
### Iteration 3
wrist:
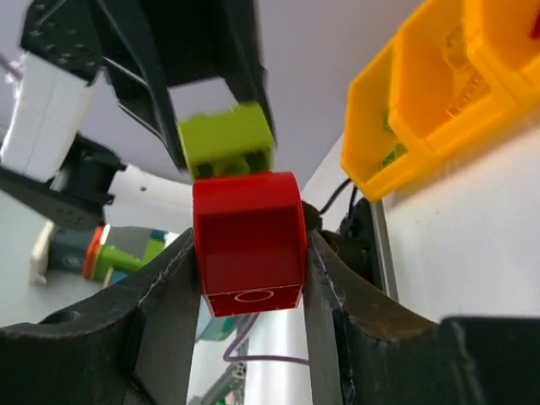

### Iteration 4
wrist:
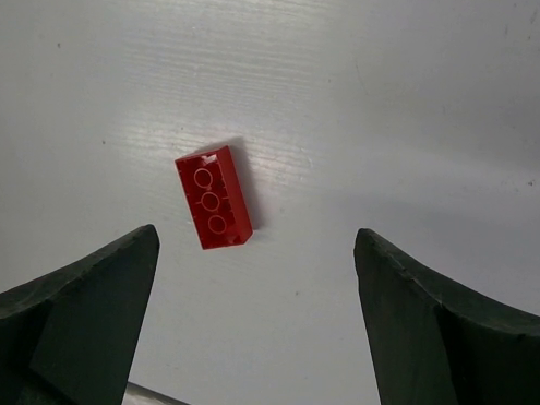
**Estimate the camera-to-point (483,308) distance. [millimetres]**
81

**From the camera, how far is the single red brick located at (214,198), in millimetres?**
280

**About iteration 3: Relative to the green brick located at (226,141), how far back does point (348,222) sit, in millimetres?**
492

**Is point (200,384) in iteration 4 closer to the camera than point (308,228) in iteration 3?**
yes

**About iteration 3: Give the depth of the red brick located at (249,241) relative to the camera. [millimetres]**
125

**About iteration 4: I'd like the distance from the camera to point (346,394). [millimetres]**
323

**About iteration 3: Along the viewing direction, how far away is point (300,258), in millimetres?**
127

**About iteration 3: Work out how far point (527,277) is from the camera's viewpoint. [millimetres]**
340

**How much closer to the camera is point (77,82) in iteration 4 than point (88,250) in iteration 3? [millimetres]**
2190

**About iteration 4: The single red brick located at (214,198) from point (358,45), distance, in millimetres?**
129

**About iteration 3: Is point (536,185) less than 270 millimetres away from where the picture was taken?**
no

